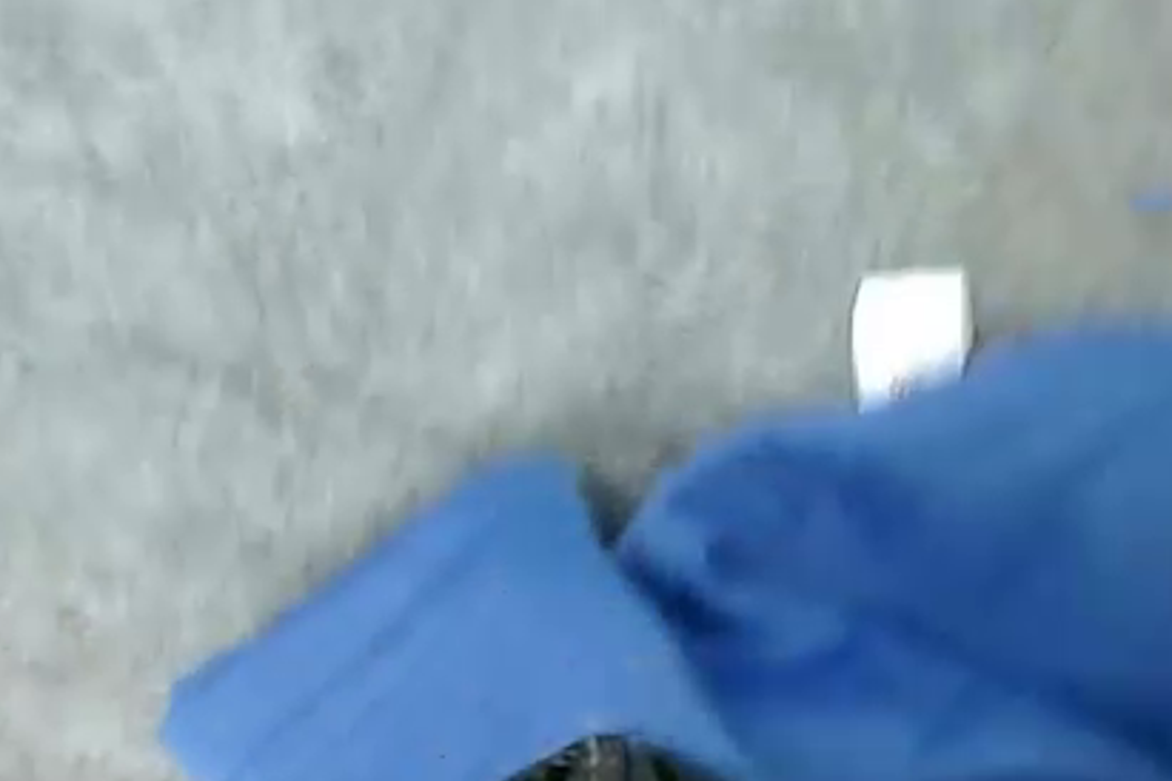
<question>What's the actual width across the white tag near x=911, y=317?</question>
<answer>0.6 inches</answer>
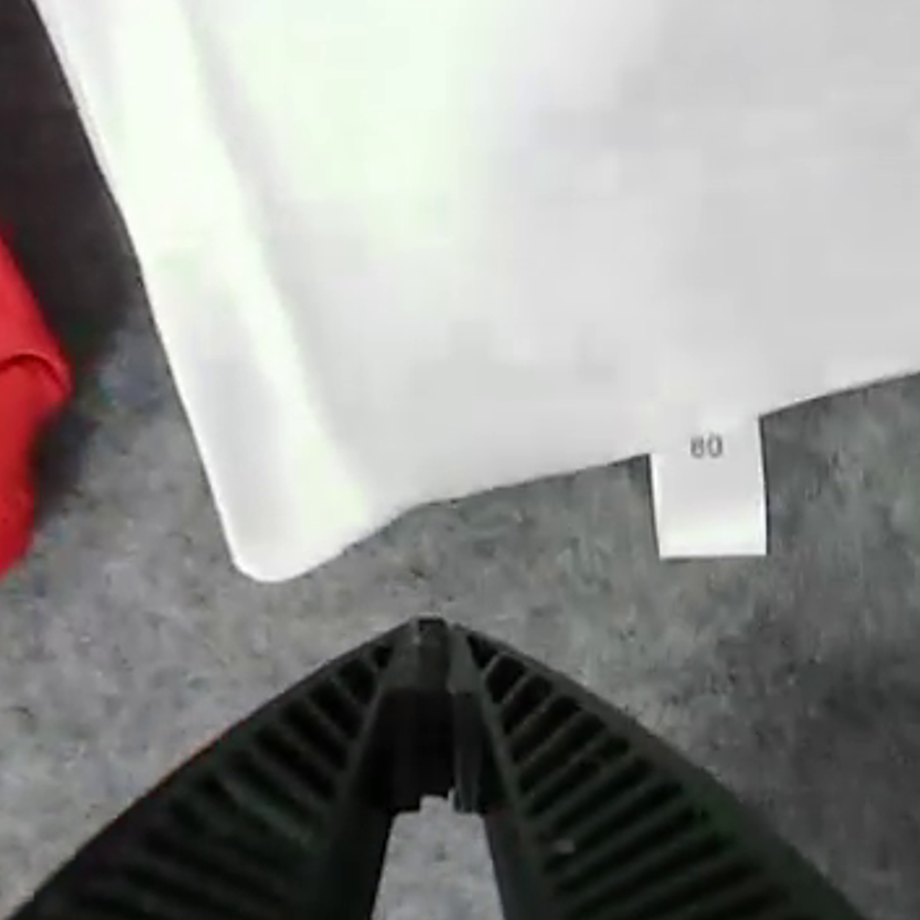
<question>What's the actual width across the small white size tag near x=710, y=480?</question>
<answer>0.6 inches</answer>
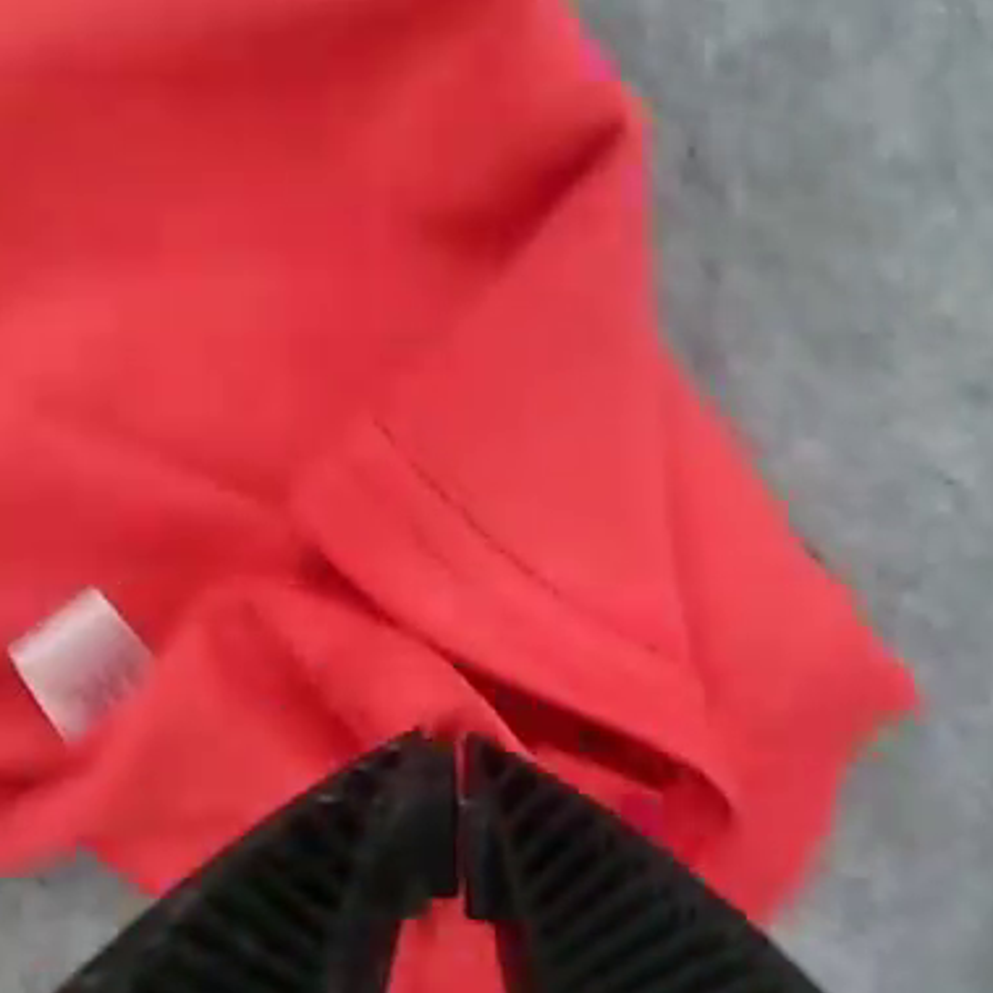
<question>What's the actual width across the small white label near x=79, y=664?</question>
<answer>0.7 inches</answer>
